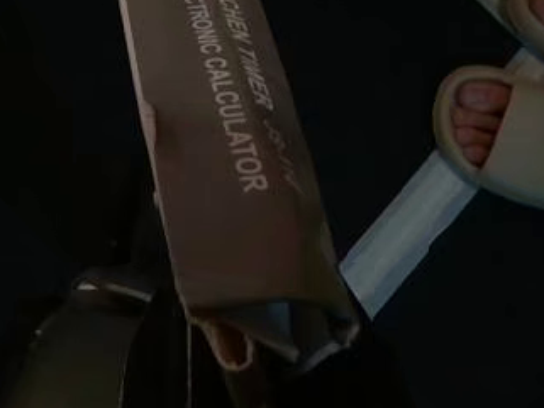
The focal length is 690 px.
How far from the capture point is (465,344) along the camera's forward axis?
0.658 meters

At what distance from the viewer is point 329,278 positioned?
0.076 m

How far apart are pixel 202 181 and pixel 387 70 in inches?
23.81

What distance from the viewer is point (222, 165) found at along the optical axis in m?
0.079

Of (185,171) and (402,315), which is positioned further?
(402,315)

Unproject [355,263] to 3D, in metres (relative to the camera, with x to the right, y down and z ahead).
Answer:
(0.074, 0.052, 0.653)

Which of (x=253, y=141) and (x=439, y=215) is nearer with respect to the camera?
(x=253, y=141)

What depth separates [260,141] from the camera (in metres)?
0.084

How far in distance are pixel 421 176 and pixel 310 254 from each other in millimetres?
590

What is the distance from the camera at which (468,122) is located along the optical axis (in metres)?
0.632

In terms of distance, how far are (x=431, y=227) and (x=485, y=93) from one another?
0.423ft

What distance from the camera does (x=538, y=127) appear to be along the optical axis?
621mm

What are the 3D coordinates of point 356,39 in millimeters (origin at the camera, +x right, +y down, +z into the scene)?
(79, -155, 651)

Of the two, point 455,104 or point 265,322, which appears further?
point 455,104

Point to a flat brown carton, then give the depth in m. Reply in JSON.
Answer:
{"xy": [227, 146], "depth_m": 0.081}

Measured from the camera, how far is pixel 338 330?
76mm

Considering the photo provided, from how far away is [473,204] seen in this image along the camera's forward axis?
2.151 ft

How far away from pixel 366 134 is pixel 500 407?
0.268 m
